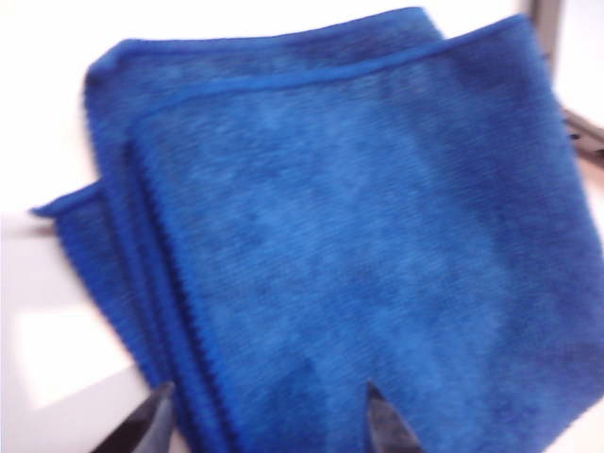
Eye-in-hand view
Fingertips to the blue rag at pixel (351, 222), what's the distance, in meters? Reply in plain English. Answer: The distance separating the blue rag at pixel (351, 222) from the fingertips is 0.062 m.
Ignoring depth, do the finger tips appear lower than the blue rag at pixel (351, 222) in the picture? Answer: Yes.
